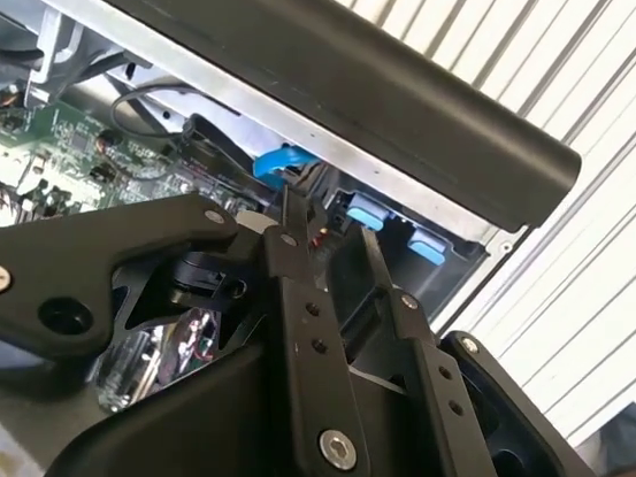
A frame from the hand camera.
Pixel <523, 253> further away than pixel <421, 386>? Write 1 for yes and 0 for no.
1
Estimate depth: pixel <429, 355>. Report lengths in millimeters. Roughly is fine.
99
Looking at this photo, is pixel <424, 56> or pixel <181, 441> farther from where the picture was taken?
pixel <424, 56>
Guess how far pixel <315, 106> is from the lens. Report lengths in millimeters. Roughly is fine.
167
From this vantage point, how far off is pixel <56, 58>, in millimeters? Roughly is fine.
183
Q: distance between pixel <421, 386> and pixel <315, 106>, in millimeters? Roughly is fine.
112
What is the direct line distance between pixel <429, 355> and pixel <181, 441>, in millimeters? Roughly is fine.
57
